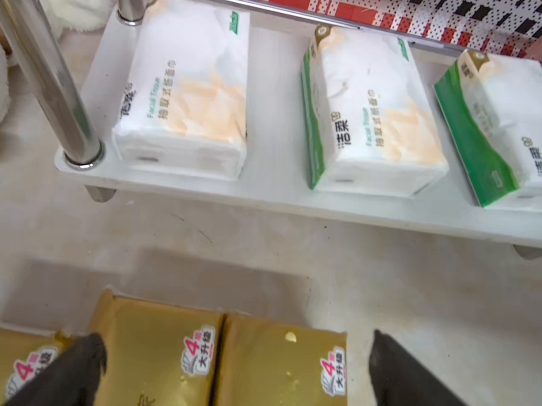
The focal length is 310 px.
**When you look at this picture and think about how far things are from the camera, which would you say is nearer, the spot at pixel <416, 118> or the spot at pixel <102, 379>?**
the spot at pixel <102, 379>

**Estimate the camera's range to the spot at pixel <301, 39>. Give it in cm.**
33.9 centimeters

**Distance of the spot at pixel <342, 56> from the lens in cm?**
25.8 centimeters

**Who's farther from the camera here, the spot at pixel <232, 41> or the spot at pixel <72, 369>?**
the spot at pixel <232, 41>

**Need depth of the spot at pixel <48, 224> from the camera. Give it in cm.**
25.4 centimeters

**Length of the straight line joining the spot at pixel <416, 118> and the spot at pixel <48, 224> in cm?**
31.9 centimeters

